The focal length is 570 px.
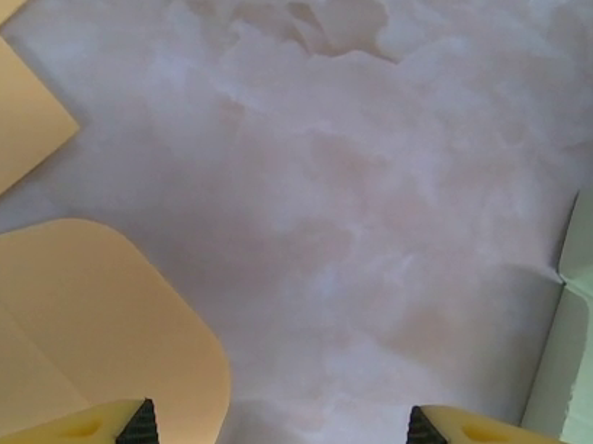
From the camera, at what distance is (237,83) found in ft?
0.632

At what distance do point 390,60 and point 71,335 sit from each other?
146mm

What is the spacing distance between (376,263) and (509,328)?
0.057 meters

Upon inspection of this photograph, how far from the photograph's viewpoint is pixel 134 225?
0.173 metres

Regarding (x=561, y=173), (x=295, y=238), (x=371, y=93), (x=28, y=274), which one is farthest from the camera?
(x=561, y=173)

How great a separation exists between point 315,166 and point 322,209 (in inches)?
0.60

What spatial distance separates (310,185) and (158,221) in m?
0.053

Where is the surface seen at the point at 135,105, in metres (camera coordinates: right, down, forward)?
(-0.051, -0.037, 0.180)

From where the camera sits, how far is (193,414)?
163 millimetres

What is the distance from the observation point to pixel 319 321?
18.6 cm

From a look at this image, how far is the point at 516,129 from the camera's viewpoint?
0.228 m

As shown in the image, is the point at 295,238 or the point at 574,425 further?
the point at 574,425

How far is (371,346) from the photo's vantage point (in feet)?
0.625

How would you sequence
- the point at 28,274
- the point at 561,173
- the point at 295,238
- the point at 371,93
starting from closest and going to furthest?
the point at 28,274, the point at 295,238, the point at 371,93, the point at 561,173

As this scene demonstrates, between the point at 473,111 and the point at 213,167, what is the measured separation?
10.6 cm

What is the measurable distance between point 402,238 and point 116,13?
0.401ft

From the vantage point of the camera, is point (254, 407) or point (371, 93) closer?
point (254, 407)

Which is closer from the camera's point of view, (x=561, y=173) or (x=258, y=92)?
(x=258, y=92)

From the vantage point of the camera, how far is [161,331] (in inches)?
6.55

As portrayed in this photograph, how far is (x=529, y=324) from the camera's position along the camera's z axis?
213mm

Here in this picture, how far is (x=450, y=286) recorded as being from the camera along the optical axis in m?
0.204

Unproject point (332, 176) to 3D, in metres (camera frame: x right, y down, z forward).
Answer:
(0.012, -0.016, 0.198)

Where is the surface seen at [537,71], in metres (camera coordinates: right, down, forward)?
(0.099, -0.062, 0.237)
